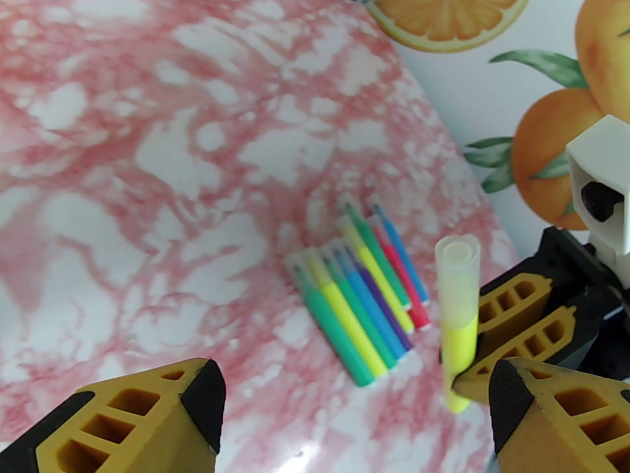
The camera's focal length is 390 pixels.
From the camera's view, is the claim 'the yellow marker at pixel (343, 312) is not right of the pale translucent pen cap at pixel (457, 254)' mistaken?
no
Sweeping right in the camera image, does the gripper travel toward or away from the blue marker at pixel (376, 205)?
toward
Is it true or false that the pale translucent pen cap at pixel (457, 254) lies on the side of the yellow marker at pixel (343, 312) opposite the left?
true
